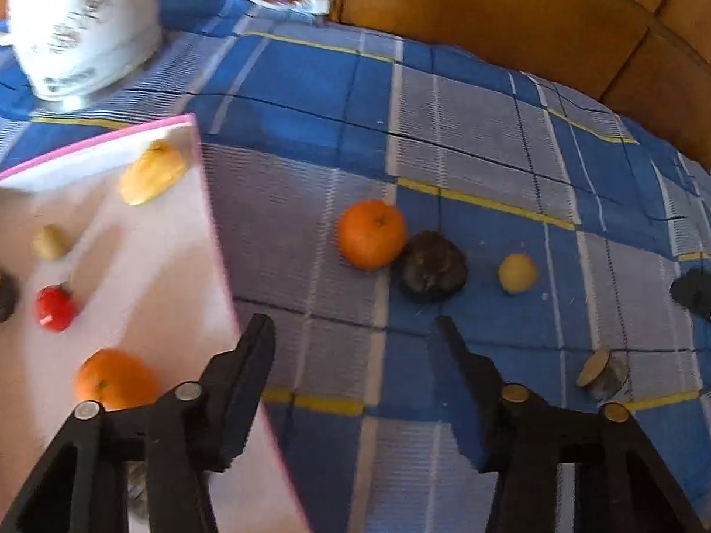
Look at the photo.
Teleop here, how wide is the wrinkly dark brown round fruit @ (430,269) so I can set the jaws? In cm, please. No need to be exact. About 4 cm
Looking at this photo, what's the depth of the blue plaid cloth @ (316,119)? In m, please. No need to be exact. About 0.27 m
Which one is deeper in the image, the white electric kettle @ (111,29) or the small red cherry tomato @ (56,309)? The white electric kettle
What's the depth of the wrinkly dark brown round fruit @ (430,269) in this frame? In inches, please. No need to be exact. About 8 in
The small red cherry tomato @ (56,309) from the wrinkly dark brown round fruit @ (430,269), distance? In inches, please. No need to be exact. About 8 in
